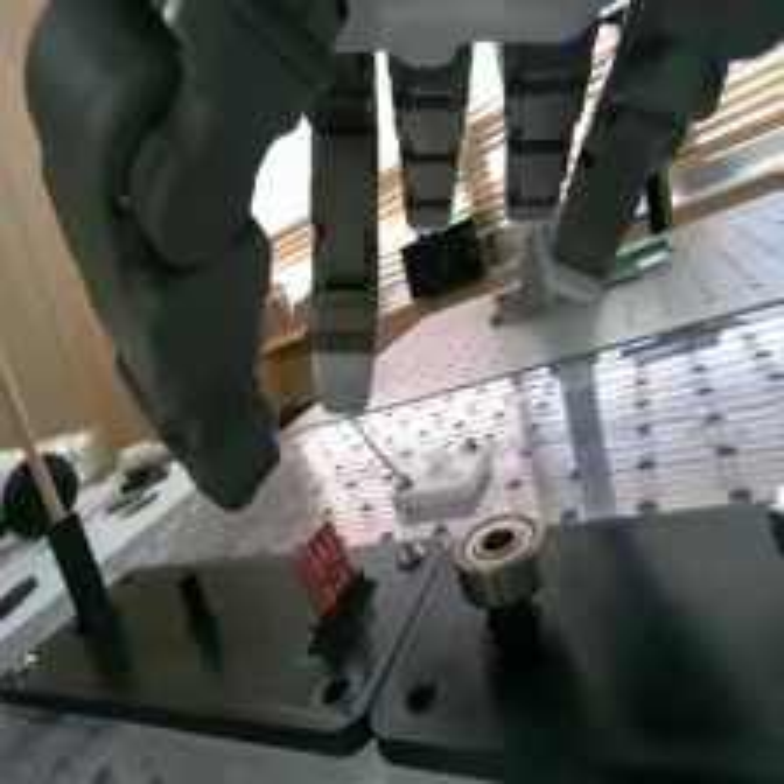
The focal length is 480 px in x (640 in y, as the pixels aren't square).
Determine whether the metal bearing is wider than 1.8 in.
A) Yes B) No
B
